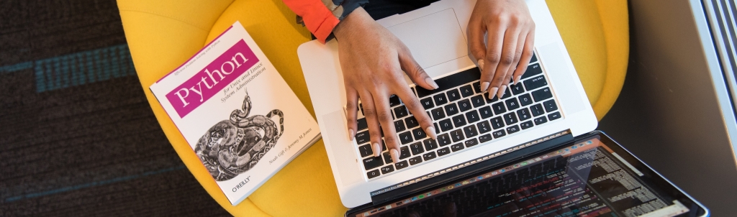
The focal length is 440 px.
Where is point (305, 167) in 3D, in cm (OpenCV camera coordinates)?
(-12, 11, 81)

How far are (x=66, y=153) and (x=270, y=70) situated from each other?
0.99 m

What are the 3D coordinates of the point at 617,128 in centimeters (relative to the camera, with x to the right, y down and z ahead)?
(55, 4, 96)

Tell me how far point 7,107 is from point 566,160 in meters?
1.65

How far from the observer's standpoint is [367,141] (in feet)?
2.41

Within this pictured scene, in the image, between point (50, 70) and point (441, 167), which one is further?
point (50, 70)

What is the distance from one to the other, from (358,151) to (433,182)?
13 centimetres

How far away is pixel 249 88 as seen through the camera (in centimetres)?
81

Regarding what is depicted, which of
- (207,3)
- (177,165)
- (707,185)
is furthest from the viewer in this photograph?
(177,165)

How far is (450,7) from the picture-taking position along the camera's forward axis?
30.7 inches

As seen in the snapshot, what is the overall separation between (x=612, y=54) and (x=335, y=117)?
1.74 ft

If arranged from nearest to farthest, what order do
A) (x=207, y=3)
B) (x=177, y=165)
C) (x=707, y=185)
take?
(x=707, y=185)
(x=207, y=3)
(x=177, y=165)

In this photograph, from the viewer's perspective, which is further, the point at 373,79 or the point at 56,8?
the point at 56,8

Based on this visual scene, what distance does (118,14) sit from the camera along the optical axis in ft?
4.66

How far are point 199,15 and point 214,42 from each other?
71mm

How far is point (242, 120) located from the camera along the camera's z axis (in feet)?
2.61

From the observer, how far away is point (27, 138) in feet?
4.59

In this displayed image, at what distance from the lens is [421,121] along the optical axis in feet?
2.33

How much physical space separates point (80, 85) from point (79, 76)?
0.09 ft

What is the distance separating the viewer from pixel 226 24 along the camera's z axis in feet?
2.84

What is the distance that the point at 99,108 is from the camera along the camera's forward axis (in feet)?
4.58

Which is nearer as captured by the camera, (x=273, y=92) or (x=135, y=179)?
(x=273, y=92)

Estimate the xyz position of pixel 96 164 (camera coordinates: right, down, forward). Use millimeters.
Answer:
(-859, 176, 1376)
